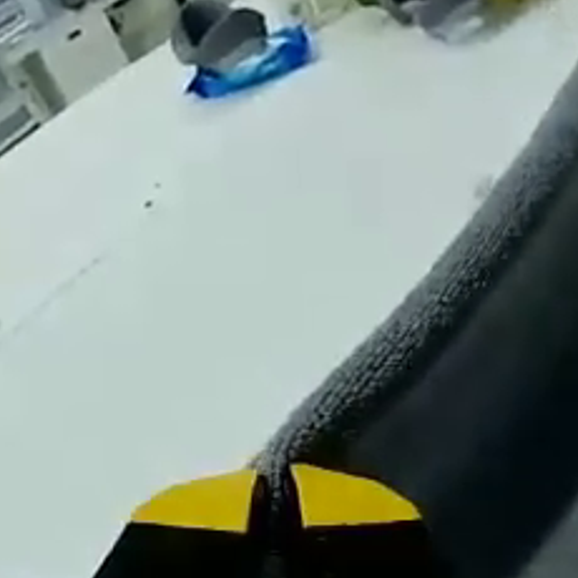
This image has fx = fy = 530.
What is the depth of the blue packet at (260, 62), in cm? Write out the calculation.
Real size ~ 16.6 cm
Edge pixels: (196, 94), (307, 39)
Size in pixels = sqrt((307 - 196)**2 + (94 - 39)**2) = 124 px
Distance = focal length * real size / size in pixels = 530 * 16.6 / 124 = 71.0 cm
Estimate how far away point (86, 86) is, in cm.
253.6
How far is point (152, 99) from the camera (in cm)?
79.9
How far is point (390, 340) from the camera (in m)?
0.136
